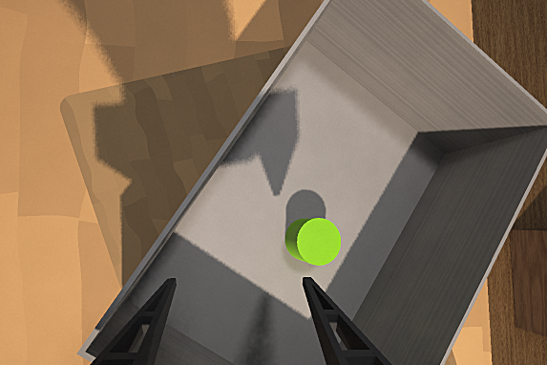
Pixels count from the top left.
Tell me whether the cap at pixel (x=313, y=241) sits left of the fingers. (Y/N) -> N
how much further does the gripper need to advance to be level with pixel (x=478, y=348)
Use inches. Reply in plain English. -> Along the tool axis, pixel (x=478, y=348) sits beyond the tool tip by 2.0 inches.
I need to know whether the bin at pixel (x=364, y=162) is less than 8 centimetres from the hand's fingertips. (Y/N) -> N
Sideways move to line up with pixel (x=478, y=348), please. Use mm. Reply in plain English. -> The horizontal offset in the image from the tool tip to pixel (x=478, y=348) is 197 millimetres to the right.
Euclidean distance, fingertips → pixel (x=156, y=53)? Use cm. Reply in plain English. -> Pixel (x=156, y=53) sits 16.2 centimetres from the gripper's fingertips.
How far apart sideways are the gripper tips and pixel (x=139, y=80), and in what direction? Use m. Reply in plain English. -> The arm's lateral step to align the jaws with pixel (x=139, y=80) is 0.067 metres to the left.
